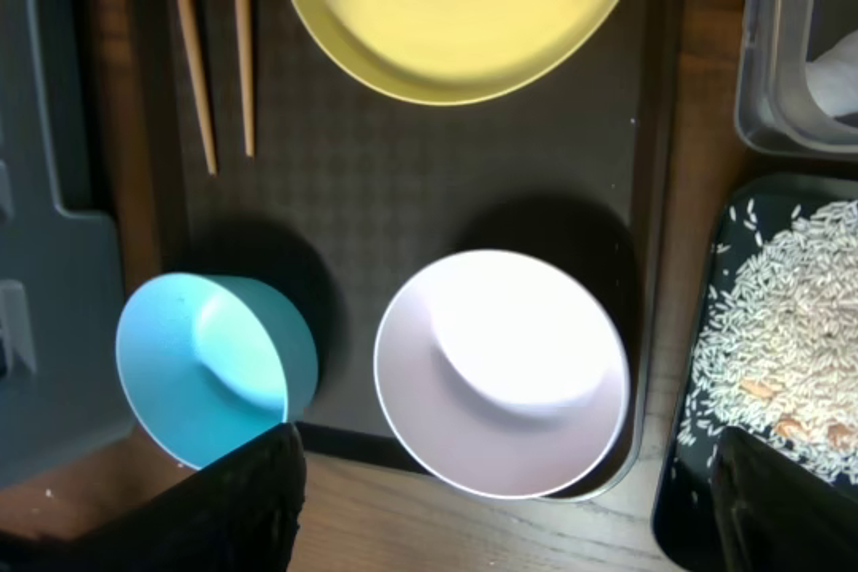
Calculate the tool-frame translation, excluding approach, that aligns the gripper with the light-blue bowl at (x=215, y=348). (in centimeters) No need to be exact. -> 19cm to the left and 11cm down
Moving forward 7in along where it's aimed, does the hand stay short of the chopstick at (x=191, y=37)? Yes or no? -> yes
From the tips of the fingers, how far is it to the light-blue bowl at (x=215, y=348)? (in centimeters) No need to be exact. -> 31cm
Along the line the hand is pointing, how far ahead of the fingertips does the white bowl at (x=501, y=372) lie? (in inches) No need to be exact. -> 6in
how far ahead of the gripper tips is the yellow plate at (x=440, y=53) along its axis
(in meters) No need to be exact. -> 0.21m
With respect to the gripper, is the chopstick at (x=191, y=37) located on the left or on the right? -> left
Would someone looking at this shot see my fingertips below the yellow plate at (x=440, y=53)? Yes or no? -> yes
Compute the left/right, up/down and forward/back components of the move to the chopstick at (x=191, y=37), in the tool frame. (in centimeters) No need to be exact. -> 18cm to the left, 8cm up and 26cm forward
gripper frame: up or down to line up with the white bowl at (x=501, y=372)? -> down
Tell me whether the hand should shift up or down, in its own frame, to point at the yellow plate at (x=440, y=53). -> up
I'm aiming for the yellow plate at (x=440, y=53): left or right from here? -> left
